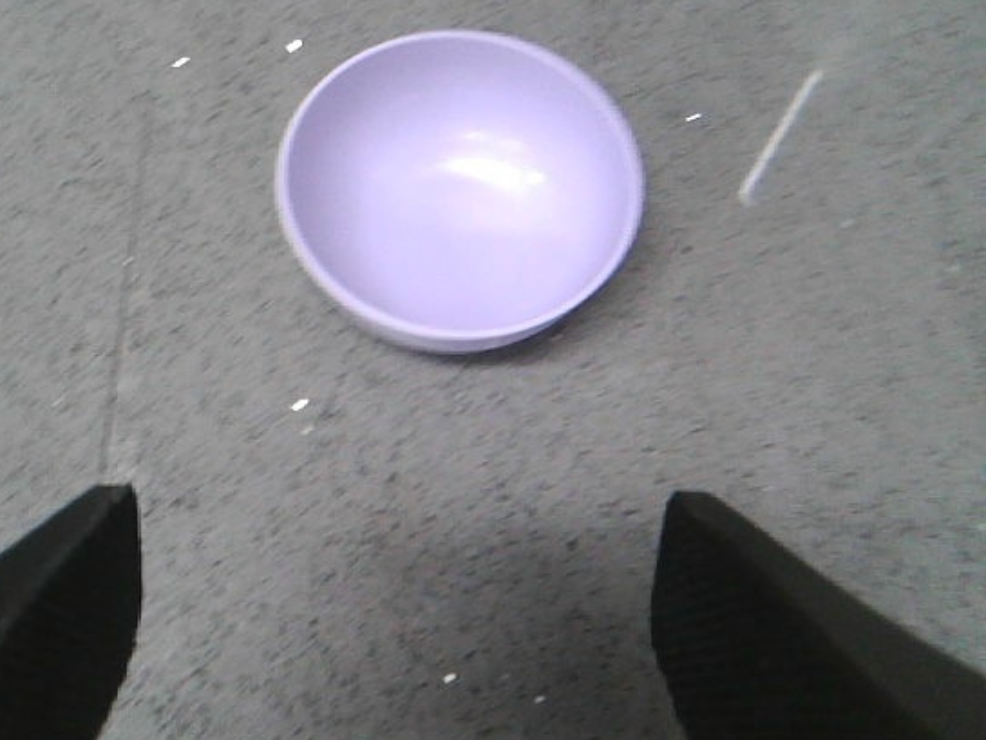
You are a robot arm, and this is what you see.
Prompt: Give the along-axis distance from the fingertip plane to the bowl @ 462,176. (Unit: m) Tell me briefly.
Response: The gripper's remaining advance to be level with the bowl @ 462,176 is 0.273 meters.

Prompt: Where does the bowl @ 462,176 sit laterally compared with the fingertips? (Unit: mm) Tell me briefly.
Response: Compared with the fingertips, the bowl @ 462,176 sits off to the side by 26 millimeters right.

